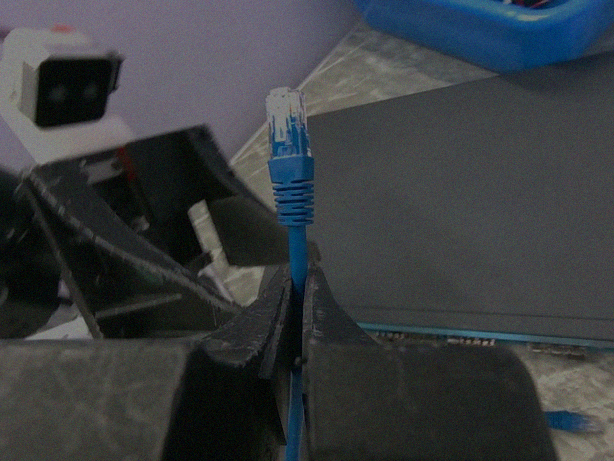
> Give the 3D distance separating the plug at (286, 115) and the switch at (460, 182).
Just about 0.319 m.
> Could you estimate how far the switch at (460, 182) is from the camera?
Looks like 0.393 m.
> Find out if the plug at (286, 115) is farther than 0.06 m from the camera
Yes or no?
Yes
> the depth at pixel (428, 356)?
It's 0.033 m away.
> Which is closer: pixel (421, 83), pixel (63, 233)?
Closer: pixel (63, 233)
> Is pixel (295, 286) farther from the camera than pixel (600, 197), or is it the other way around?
Pixel (600, 197) lies farther out.
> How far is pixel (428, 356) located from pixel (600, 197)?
Around 0.381 m, point to point.
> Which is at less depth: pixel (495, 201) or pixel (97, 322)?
That would be pixel (97, 322).
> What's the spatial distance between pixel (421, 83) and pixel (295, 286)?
0.486 m or so.
